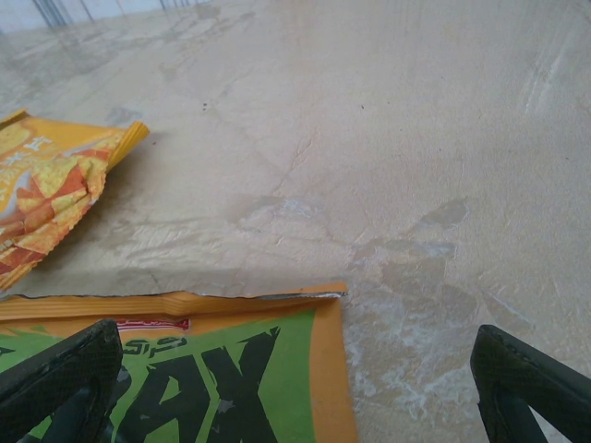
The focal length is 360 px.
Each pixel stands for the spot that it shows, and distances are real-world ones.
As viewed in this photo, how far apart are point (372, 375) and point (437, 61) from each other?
231 mm

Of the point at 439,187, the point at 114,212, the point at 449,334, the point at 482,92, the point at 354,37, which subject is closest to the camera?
the point at 449,334

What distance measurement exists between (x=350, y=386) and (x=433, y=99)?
191 millimetres

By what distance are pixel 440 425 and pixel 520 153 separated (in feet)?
0.500

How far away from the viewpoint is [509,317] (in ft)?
0.491

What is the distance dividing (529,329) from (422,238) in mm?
57

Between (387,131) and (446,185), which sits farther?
(387,131)

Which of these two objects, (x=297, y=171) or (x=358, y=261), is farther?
(x=297, y=171)

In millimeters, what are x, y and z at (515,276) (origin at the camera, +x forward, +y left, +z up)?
(160, -99, -25)

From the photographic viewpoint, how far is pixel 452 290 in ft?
0.526

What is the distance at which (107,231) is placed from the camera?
0.209m

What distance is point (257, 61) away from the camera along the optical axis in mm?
303

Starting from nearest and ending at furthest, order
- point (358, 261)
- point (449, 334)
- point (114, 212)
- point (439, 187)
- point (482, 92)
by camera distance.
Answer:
point (449, 334), point (358, 261), point (439, 187), point (114, 212), point (482, 92)

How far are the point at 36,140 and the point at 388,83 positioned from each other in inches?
9.81

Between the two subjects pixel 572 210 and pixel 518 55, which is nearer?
pixel 572 210

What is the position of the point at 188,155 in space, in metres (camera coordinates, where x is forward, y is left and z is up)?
(0.240, 0.069, 0.042)

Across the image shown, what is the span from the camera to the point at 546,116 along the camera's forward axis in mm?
218

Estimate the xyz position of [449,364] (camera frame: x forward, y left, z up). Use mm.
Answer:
(142, -61, -57)

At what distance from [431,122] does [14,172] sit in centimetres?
26.1

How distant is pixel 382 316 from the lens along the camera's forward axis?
0.157 meters

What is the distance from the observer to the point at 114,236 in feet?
0.675

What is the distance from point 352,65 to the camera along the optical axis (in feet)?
0.919

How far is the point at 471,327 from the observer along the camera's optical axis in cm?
14.9
